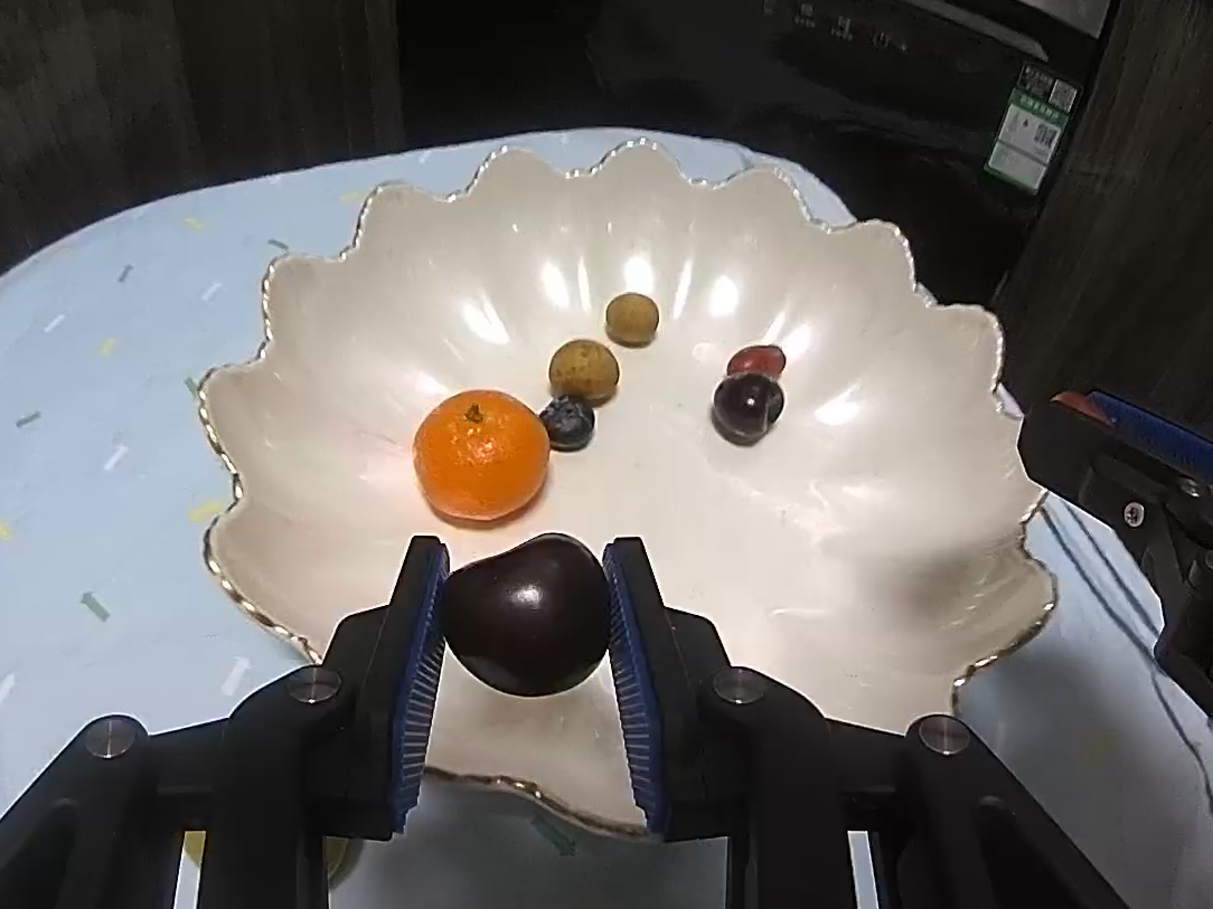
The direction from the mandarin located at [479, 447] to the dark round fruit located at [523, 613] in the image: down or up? down
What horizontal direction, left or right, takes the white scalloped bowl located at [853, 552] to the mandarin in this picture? left
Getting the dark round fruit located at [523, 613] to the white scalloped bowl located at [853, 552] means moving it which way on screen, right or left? right
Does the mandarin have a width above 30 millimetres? yes
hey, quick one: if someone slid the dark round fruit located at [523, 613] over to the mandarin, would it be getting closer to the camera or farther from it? farther
